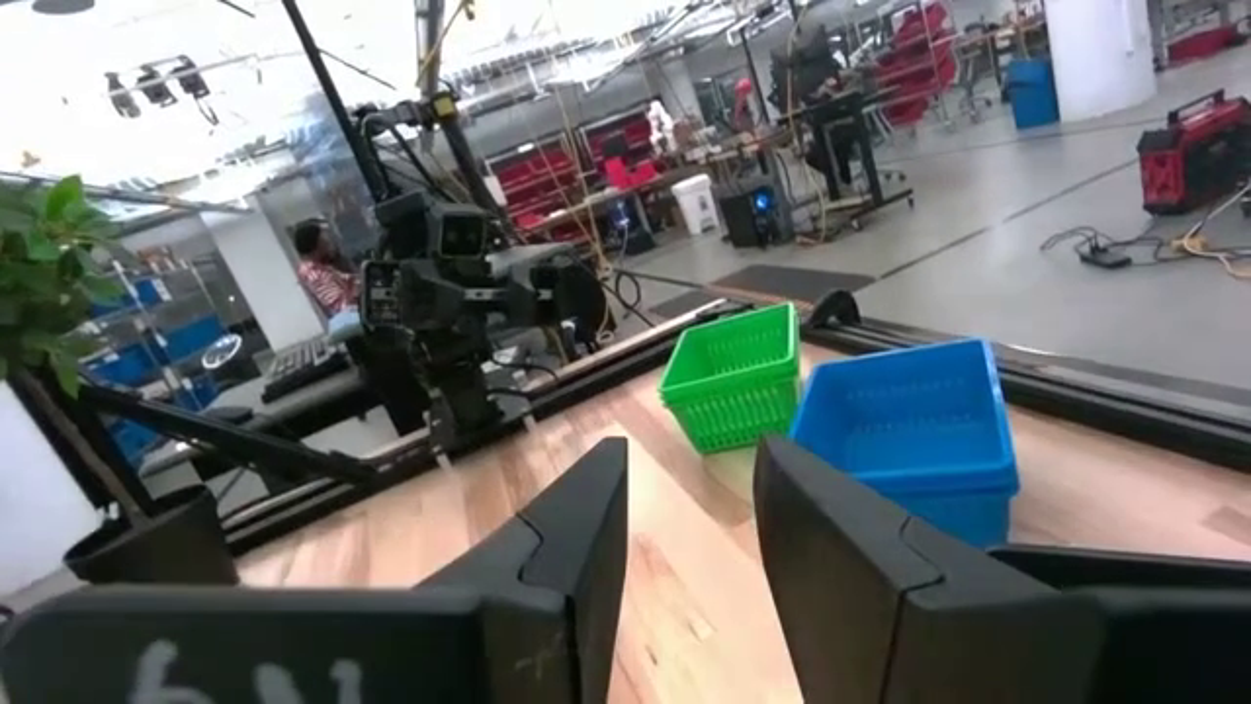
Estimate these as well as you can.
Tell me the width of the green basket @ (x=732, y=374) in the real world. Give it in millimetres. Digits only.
111

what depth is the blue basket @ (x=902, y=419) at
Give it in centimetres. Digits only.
44.3

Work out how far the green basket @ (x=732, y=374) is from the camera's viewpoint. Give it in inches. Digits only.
19.6

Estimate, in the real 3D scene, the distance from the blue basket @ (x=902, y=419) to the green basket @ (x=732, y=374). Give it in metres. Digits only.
0.127

